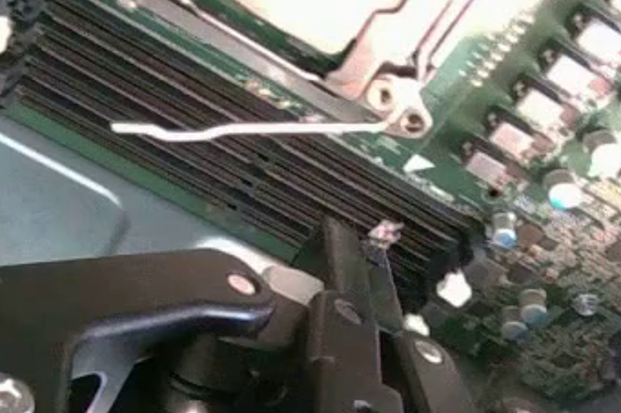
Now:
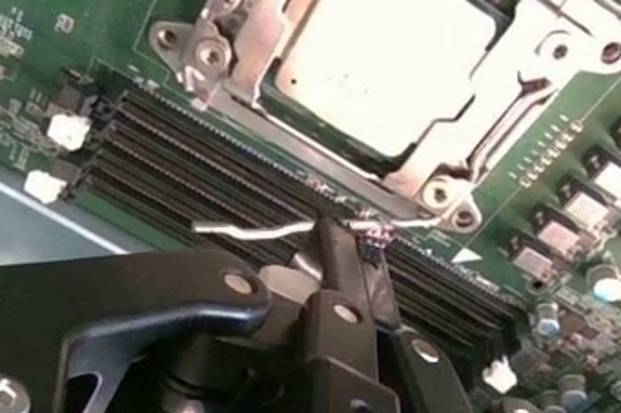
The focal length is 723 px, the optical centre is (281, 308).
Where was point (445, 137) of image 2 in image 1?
[387, 31]
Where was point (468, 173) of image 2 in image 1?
[415, 71]
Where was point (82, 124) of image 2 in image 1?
[3, 26]
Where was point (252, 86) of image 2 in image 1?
out of view
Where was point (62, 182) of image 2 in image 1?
out of view
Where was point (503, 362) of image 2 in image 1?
[457, 275]
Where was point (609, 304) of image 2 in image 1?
[567, 212]
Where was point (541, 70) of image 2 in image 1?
out of view
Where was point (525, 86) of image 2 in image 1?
out of view
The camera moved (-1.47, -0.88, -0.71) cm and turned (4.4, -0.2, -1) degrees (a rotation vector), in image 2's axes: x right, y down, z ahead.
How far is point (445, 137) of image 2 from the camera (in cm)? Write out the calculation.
In image 1: (387, 31)
Lens distortion: small
With the camera's turn undone = (387, 31) rotated by (-4.4, 0.2, 1) degrees = (391, 95)
Disparity in x = 391 - 445 = -54 px
Pixels from centre = 391 - 281 = 110 px
Depth = (focal length × move right - pixels from centre × move ahead) / disparity = (723 × (-1.47) - 110 × (-0.71)) / (-54) = (-1062.81 - (-78.1)) / (-54) = -984.71 / (-54) = 18.2 cm
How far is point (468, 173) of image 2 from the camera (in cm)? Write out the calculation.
In image 1: (415, 71)
Lens distortion: small
With the camera's turn undone = (415, 71) rotated by (-4.4, 0.2, 1) degrees = (418, 133)
Disparity in x = 418 - 468 = -50 px
Pixels from centre = 418 - 281 = 137 px
Depth = (focal length × move right - pixels from centre × move ahead) / disparity = (723 × (-1.47) - 137 × (-0.71)) / (-50) = (-1062.81 - (-97.27)) / (-50) = -965.54 / (-50) = 19.3 cm
